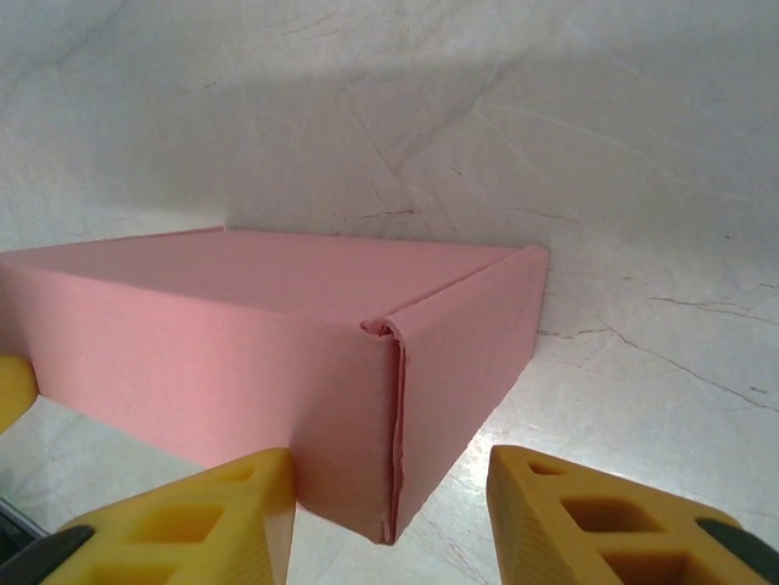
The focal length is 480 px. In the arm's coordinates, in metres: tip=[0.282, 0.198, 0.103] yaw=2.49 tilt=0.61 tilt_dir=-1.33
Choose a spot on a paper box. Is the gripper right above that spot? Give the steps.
Paper box: at (363, 354)
Spot straight below the gripper: (391, 474)
Gap right in the picture ≈ 0.002 m
Gap up in the picture ≈ 0.027 m
Picture right, in the arm's axes = (cos(yaw), sin(yaw)) = (cos(2.49), sin(2.49)) = (-0.795, 0.606)
Picture up, in the arm's axes = (-sin(yaw), cos(yaw)) = (-0.606, -0.795)
Move = gap right * picture right + gap up * picture up = 0.002 * (-0.795, 0.606) + 0.027 * (-0.606, -0.795) = (-0.018, -0.020) m
Goal = tip + move = (0.282, 0.198) + (-0.018, -0.020) = (0.264, 0.178) m
Length of the move = sqrt((-0.018)^2 + (-0.020)^2) = 0.027 m
Lined up (within 0.02 m)? 0.027 >= 0.02, so no
